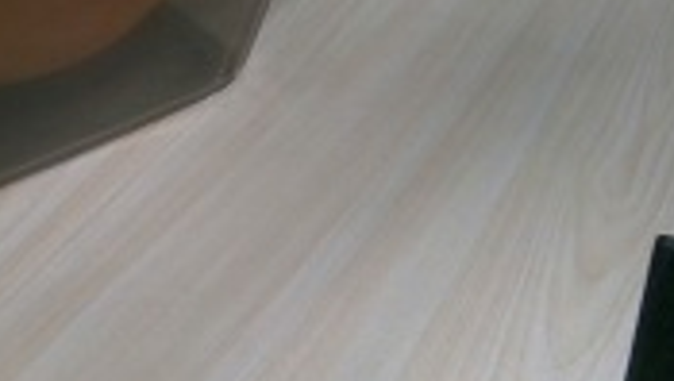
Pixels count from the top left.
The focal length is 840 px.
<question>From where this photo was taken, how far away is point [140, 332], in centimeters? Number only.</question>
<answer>22.6</answer>
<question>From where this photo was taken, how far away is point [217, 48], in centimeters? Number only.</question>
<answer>29.1</answer>
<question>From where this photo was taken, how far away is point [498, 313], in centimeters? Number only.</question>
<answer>27.3</answer>
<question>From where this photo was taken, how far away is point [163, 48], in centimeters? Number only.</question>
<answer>26.5</answer>
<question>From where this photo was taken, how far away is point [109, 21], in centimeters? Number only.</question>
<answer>23.6</answer>
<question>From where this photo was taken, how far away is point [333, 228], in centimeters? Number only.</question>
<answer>27.8</answer>
